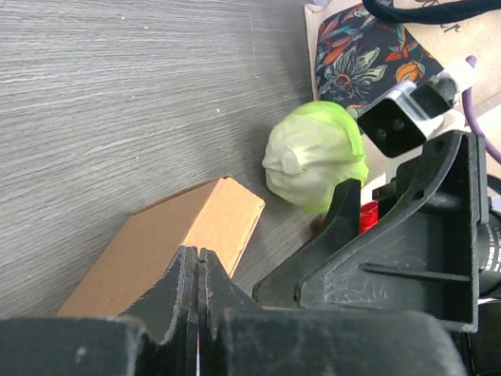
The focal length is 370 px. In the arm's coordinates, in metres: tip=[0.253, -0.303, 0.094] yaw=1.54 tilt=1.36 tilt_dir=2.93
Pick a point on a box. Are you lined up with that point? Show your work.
Box: at (213, 216)
Spot straight below the gripper: (96, 294)
Error right in the image ~ 0.013 m
Error up in the image ~ 0.024 m
Image right, in the arm's axes = (cos(yaw), sin(yaw)) = (cos(1.54), sin(1.54)) = (0.031, 1.000)
Image up, in the arm's axes = (-sin(yaw), cos(yaw)) = (-1.000, 0.031)
Move = error right * image right + error up * image up = 0.013 * (0.031, 1.000) + 0.024 * (-1.000, 0.031) = (-0.024, 0.014) m
New position = tip + move = (0.253, -0.303) + (-0.024, 0.014) = (0.229, -0.289) m
Length of the move = sqrt((-0.024)**2 + 0.014**2) = 0.028 m
Lined up (within 0.02 m)? 0.028 >= 0.02, so no
